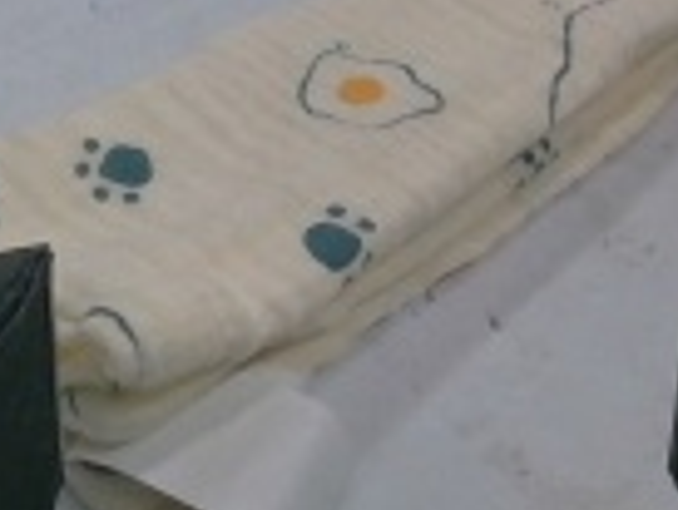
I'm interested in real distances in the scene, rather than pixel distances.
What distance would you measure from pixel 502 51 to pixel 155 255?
0.337 ft

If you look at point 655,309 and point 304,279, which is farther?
point 655,309

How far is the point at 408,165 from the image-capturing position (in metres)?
0.206

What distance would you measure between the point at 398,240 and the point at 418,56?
2.19 inches

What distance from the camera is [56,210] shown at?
0.621 feet

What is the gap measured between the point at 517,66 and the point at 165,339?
0.372 feet

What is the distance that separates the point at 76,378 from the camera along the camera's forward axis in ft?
0.520

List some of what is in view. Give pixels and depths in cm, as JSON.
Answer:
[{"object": "small white tag", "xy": [249, 482], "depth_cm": 16.9}, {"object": "folded cloth", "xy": [334, 165], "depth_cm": 20.3}]

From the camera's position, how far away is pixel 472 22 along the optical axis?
24.9cm

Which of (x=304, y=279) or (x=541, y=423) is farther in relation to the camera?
(x=541, y=423)

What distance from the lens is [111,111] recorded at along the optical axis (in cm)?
20.9

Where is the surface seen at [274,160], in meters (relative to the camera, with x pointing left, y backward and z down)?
(0.013, -0.204, -0.018)

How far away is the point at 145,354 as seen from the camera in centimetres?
15.4

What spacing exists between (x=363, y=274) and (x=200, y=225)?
3.1 cm

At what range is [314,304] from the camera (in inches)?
7.19

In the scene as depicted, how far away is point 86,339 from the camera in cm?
15.5

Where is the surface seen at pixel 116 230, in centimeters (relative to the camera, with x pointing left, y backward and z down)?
(3.9, -18.6, -0.4)

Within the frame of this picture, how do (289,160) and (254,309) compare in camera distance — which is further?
(289,160)
